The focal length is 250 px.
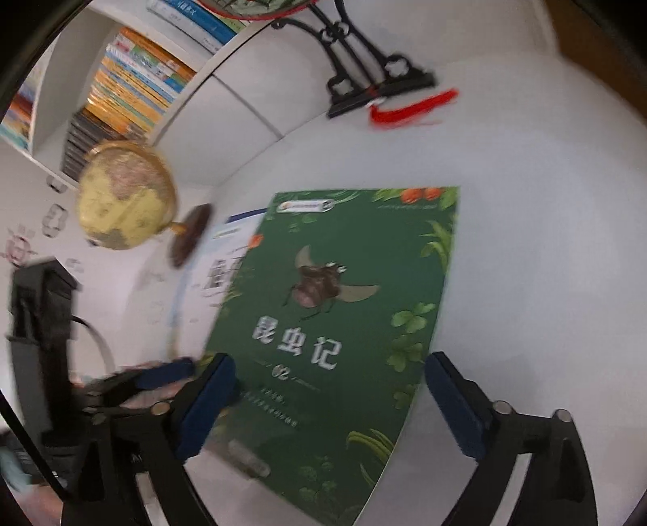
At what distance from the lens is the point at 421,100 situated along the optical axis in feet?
0.67

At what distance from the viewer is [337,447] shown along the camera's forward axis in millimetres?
111

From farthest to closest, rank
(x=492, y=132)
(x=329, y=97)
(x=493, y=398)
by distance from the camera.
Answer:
1. (x=329, y=97)
2. (x=492, y=132)
3. (x=493, y=398)

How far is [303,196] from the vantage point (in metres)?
0.21

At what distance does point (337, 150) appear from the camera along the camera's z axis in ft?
0.80

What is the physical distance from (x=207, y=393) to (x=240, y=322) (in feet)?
0.36

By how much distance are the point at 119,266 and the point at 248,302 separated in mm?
1422

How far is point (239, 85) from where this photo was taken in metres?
0.27

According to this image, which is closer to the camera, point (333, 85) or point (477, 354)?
point (477, 354)

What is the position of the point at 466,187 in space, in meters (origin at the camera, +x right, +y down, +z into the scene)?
(0.094, -0.066, 0.139)

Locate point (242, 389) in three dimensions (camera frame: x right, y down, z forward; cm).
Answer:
(-5.8, 7.3, 15.7)

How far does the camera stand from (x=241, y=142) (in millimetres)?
368

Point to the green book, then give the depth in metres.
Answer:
(336, 324), 0.144 metres

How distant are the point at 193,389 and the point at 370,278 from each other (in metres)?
0.11

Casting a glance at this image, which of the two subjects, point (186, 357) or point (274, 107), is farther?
point (274, 107)

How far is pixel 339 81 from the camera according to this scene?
0.797ft

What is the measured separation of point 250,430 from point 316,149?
29.6 cm

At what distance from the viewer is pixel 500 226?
11.7 centimetres
